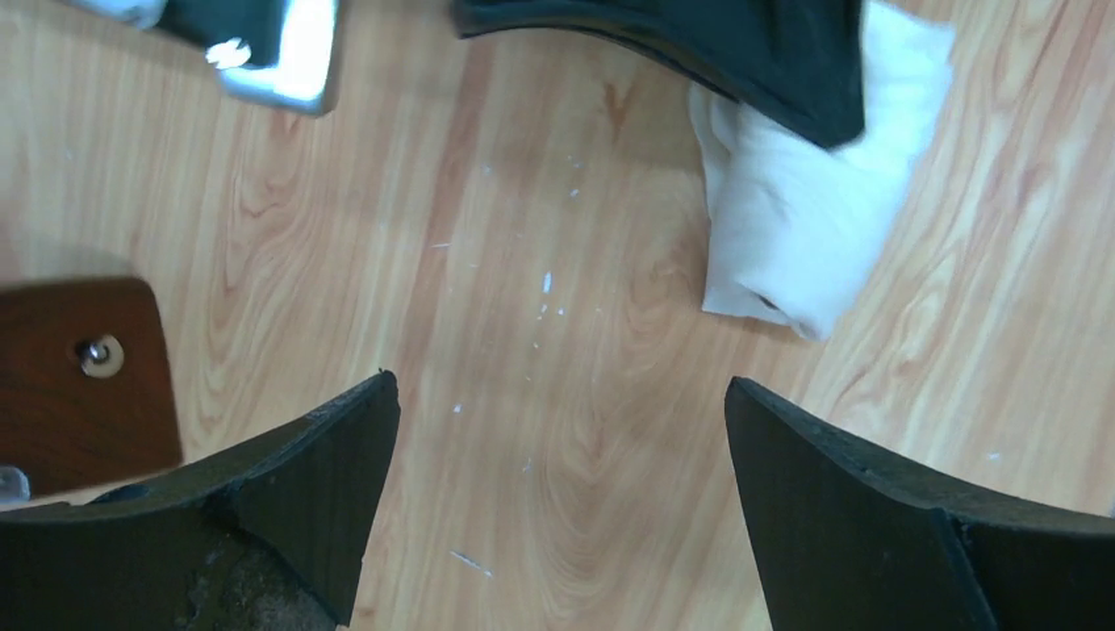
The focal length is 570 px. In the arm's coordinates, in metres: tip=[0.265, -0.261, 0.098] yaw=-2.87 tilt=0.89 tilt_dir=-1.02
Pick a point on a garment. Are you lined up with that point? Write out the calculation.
Garment: at (802, 200)
Going straight down, the gripper lands at: (629, 356)
Offset right in the picture: about 0.061 m
Offset up in the picture: about 0.054 m
Picture right, in the arm's axes = (cos(yaw), sin(yaw)) = (cos(-2.87), sin(-2.87)) = (-0.963, -0.268)
Picture up, in the arm's axes = (-sin(yaw), cos(yaw)) = (0.268, -0.963)
Move = offset right * picture right + offset up * picture up = 0.061 * (-0.963, -0.268) + 0.054 * (0.268, -0.963) = (-0.044, -0.068) m
Target = tip + move = (0.265, -0.261) + (-0.044, -0.068) = (0.221, -0.329) m
Length of the move = sqrt((-0.044)^2 + (-0.068)^2) = 0.081 m
Lined up (within 0.02 m)? 0.081 >= 0.02, so no
